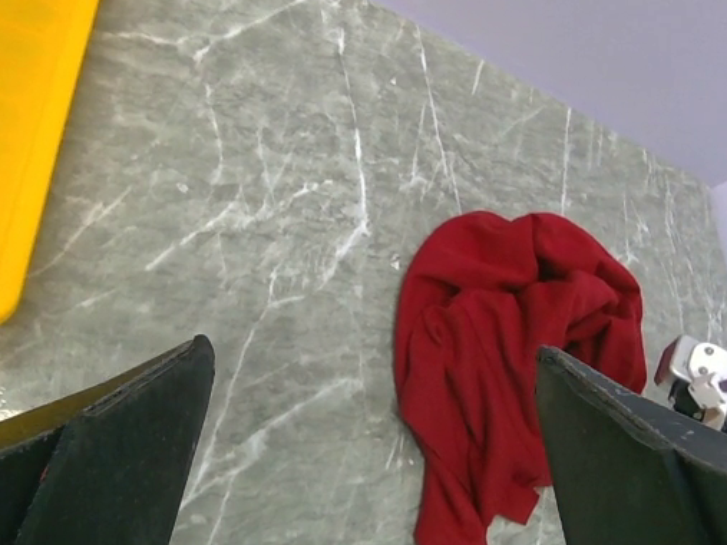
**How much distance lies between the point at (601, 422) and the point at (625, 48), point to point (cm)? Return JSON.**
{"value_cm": 65.4}

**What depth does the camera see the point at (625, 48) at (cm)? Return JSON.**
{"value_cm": 62.9}

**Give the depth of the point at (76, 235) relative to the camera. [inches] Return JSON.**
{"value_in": 13.7}

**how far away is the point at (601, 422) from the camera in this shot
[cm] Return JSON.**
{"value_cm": 9.8}

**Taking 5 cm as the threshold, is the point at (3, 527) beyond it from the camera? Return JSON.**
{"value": true}

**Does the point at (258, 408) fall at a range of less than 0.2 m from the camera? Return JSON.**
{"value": false}

